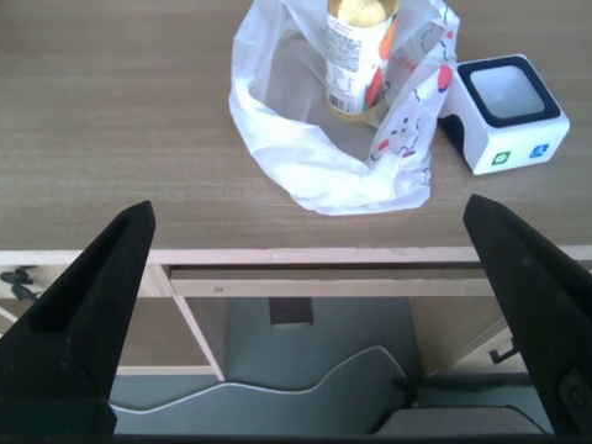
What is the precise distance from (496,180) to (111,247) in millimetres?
426

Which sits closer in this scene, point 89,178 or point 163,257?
point 163,257

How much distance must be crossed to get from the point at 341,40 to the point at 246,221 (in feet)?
0.652

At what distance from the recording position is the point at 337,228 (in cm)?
38.8

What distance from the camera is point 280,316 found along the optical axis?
3.389 feet

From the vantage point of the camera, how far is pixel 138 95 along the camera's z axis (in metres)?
0.482

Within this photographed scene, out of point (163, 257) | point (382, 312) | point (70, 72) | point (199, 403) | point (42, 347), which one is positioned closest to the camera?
point (42, 347)

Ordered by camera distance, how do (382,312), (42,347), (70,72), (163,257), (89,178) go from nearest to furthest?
(42,347)
(163,257)
(89,178)
(70,72)
(382,312)

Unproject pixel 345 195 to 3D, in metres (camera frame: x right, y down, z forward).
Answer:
(0.043, -0.022, 0.353)

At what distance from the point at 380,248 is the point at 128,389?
815mm

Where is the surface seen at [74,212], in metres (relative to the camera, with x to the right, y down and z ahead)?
(-0.217, -0.009, 0.383)

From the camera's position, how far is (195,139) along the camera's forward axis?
0.445 metres

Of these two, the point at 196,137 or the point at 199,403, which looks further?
the point at 199,403

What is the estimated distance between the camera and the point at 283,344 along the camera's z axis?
1.009m

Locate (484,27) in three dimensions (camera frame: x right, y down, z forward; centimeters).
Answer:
(27.3, -28.3, 60.8)

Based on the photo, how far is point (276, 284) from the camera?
46.8 centimetres

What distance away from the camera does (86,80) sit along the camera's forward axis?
0.494m

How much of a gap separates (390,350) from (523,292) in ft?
3.207

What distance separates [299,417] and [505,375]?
47.2 cm

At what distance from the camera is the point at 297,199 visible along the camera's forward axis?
390 mm

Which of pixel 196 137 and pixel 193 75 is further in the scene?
pixel 193 75

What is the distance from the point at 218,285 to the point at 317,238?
15.4 cm

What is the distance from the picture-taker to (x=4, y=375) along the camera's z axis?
0.068 meters
